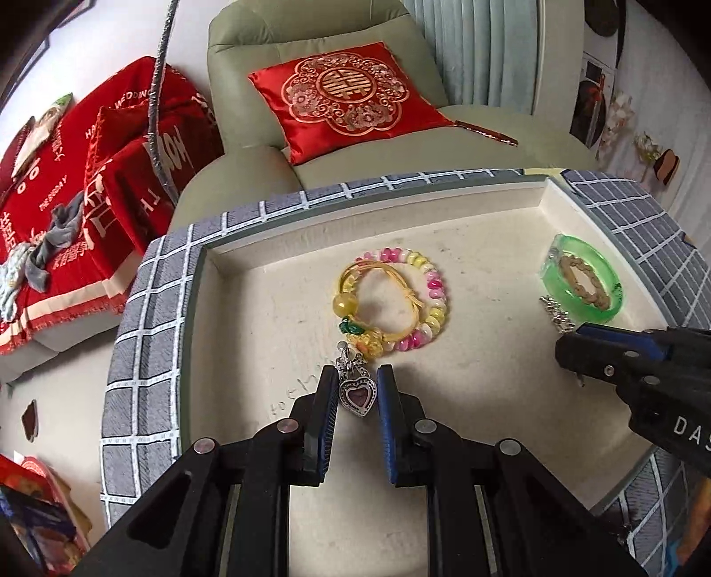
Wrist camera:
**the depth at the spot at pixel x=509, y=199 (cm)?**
approximately 19.4 centimetres

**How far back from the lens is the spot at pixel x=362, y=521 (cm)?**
approximately 9.3 centimetres

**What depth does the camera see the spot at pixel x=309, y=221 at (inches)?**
approximately 6.8 inches

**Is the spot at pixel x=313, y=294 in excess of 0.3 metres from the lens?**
no

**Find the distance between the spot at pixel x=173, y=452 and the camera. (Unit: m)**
approximately 0.116 metres

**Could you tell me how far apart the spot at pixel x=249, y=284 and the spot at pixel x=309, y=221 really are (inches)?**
approximately 2.3 inches

